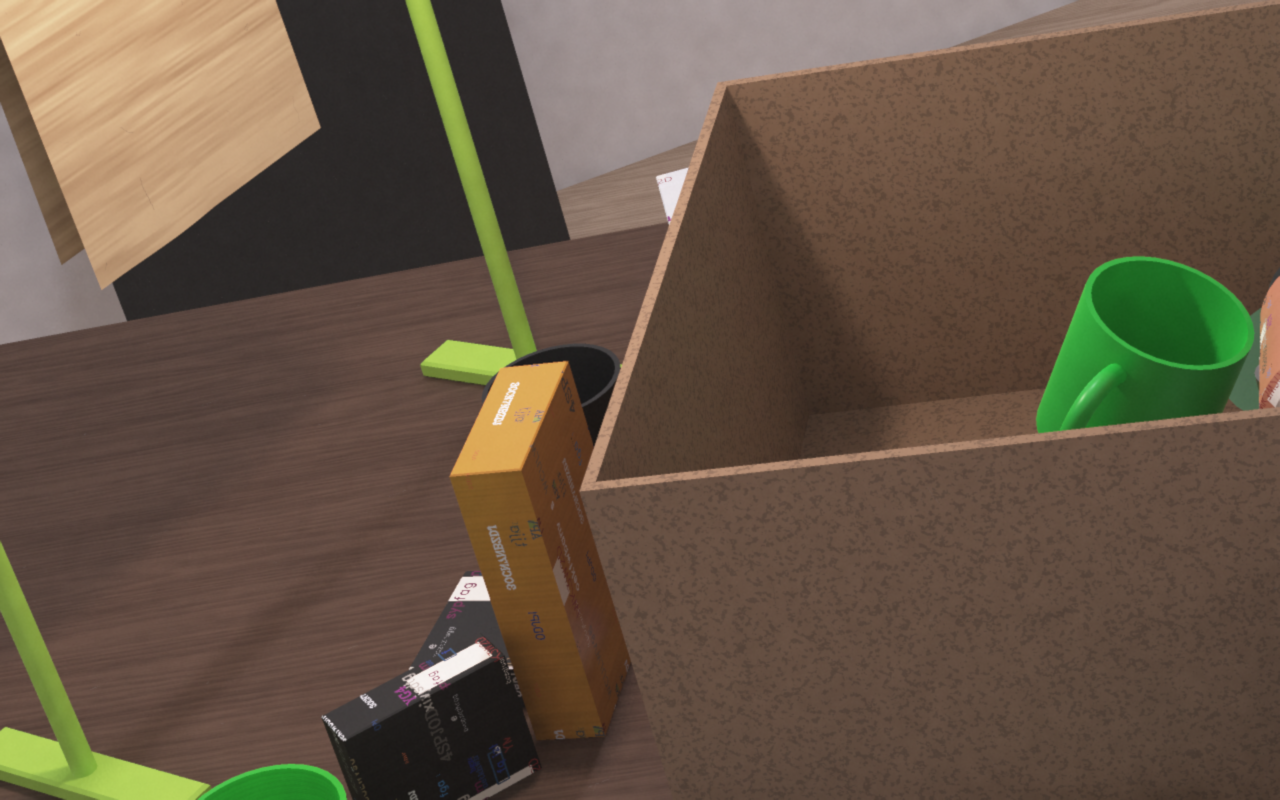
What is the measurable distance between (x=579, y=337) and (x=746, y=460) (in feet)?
1.109

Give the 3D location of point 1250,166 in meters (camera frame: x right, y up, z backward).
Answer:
(0.329, 0.126, -1.515)

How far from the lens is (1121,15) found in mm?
4153

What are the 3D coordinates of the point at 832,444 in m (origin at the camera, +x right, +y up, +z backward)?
(0.111, -0.026, -1.617)

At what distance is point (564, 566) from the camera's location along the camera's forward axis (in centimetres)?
140.1

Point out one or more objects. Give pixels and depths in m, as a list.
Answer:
- box [542,549]: 1.378 m

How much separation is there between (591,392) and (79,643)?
1.116 ft

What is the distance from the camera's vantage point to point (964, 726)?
1.253m

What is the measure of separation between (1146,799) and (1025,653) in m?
0.095

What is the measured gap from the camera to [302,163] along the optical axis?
3.087 meters

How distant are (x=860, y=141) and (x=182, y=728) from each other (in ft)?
1.613

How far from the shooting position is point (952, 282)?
1.586 m

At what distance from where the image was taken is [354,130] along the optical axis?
306.1cm

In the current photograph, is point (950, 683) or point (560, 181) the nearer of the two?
point (950, 683)

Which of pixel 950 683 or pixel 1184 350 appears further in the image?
pixel 1184 350

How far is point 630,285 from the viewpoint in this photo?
1851mm

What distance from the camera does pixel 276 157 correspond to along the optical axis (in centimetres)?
154.6

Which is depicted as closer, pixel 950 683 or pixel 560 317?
pixel 950 683
